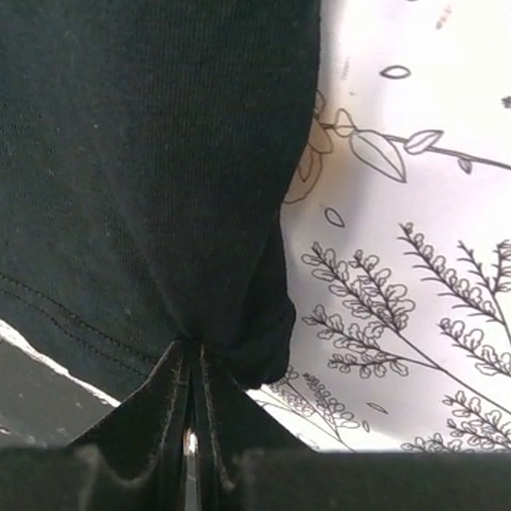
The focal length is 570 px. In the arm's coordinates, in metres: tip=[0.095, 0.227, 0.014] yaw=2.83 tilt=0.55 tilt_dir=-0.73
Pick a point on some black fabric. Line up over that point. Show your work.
Black fabric: at (68, 108)
Spot straight below the gripper: (202, 342)
Offset right in the image: about -0.029 m
Offset up in the image: about 0.061 m
Image right, in the arm's axes = (cos(yaw), sin(yaw)) = (cos(2.83), sin(2.83)) = (-0.952, 0.307)
Image up, in the arm's axes = (-sin(yaw), cos(yaw)) = (-0.307, -0.952)
Move = offset right * image right + offset up * image up = -0.029 * (-0.952, 0.307) + 0.061 * (-0.307, -0.952) = (0.009, -0.067) m
New position = tip + move = (0.095, 0.227) + (0.009, -0.067) = (0.104, 0.160) m
Length of the move = sqrt(0.009^2 + (-0.067)^2) = 0.068 m
Already lined up (within 0.02 m)? 0.068 >= 0.02, so no
